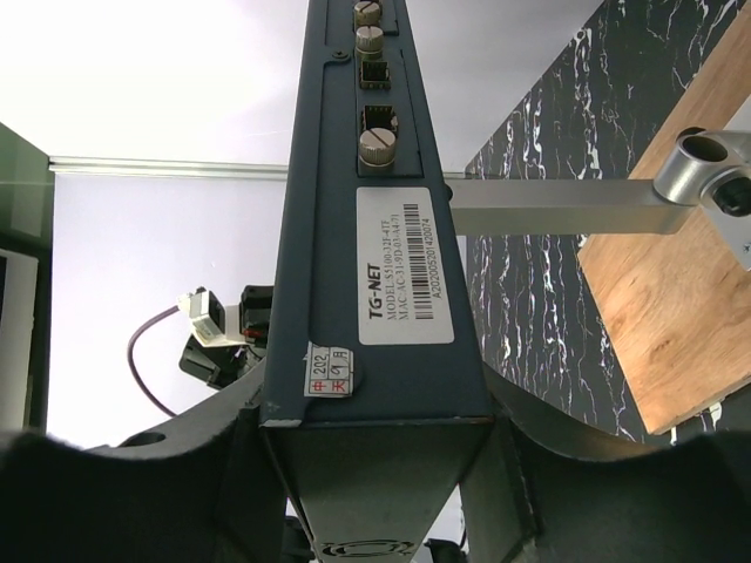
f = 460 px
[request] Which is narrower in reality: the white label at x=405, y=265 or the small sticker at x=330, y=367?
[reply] small sticker
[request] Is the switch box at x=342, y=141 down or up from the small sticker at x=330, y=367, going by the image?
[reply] up
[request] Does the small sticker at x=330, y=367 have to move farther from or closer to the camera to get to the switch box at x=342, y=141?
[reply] farther
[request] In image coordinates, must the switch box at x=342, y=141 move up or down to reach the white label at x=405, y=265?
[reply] down
